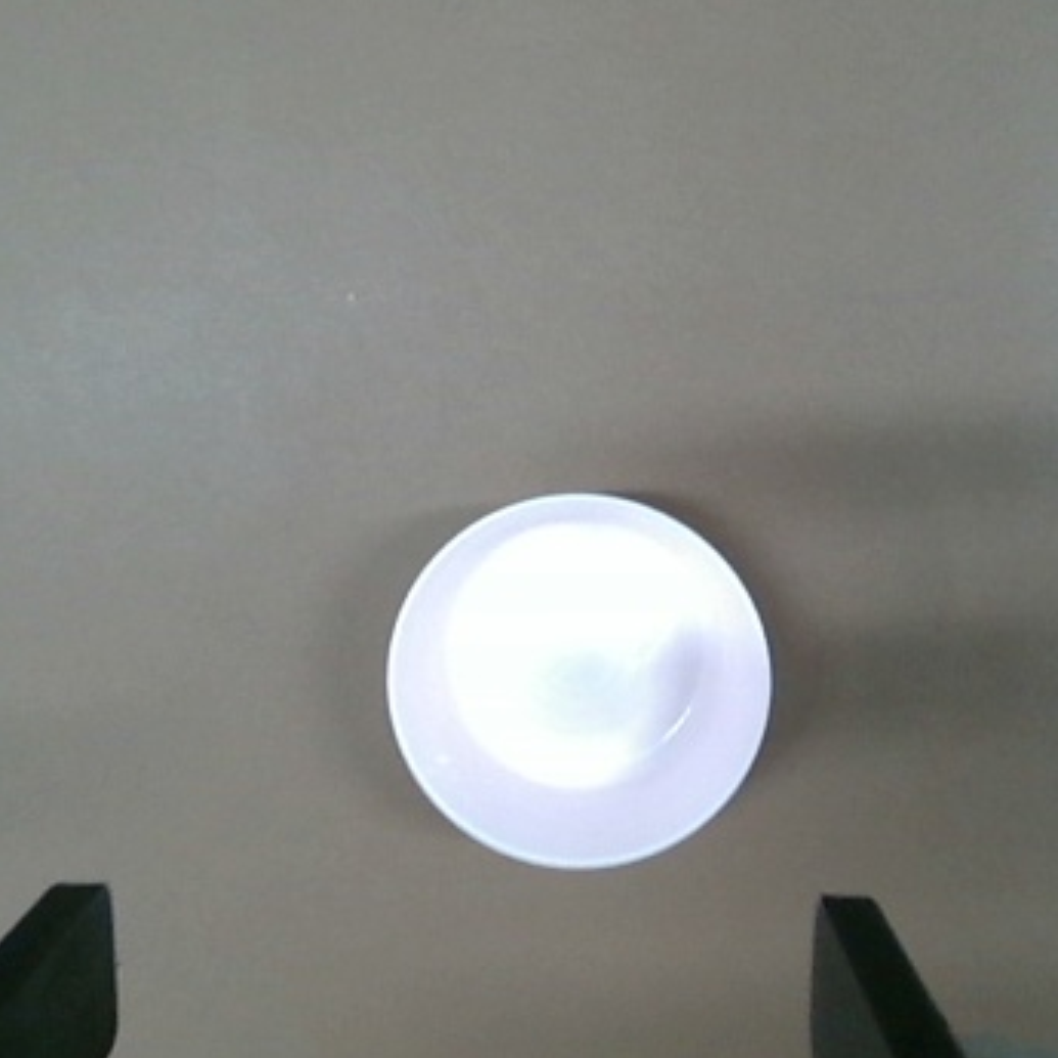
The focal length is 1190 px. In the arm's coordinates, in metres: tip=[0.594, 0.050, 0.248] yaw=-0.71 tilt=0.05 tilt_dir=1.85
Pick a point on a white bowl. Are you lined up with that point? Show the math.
White bowl: at (581, 651)
Where the gripper would land: (543, 650)
Offset right in the image ≈ 0.013 m
Offset up in the image ≈ -0.001 m
Image right, in the arm's axes = (cos(yaw), sin(yaw)) = (cos(-0.71), sin(-0.71)) = (0.758, -0.652)
Image up, in the arm's axes = (-sin(yaw), cos(yaw)) = (0.652, 0.758)
Move = offset right × image right + offset up × image up = 0.013 × (0.758, -0.652) + (-0.001) × (0.652, 0.758) = (0.009, -0.009) m
Goal = tip + move = (0.594, 0.050) + (0.009, -0.009) = (0.603, 0.041) m
Length of the move = √(0.009² + (-0.009)²) = 0.013 m
Lined up (within 0.02 m)? 0.013 < 0.02, so yes
